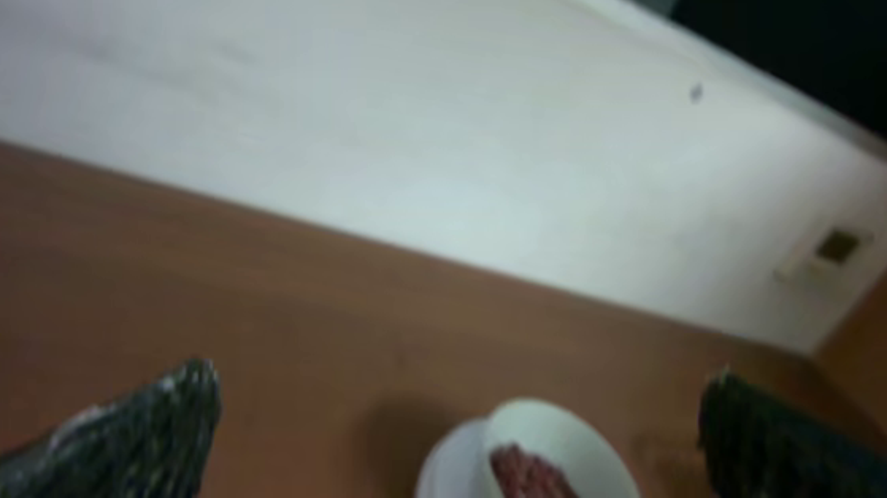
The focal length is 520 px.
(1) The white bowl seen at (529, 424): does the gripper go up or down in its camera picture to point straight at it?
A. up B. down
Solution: B
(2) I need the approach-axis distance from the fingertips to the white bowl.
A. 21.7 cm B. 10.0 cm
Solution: A
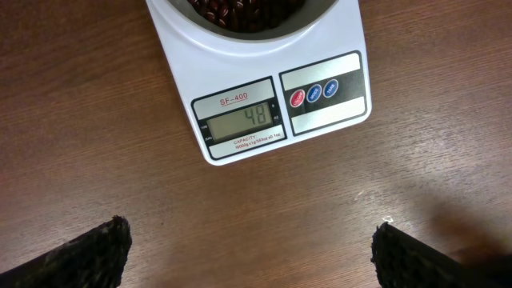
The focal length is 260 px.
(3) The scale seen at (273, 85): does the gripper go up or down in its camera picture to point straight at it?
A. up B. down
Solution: A
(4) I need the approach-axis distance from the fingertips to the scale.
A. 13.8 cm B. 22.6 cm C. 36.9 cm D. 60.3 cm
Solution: A
